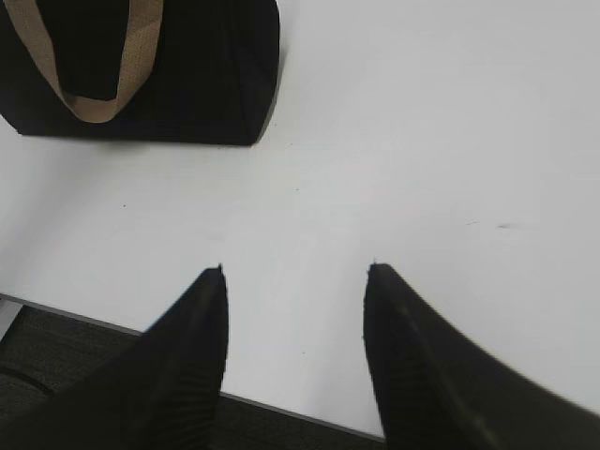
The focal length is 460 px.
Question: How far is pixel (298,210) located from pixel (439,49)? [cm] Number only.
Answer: 23.9

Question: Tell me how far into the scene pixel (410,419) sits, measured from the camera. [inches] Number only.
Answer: 3.3

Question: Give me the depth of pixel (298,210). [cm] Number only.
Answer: 38.0

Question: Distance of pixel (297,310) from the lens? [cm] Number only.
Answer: 33.3

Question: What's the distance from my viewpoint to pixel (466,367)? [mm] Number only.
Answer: 75

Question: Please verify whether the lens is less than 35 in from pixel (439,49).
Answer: Yes.

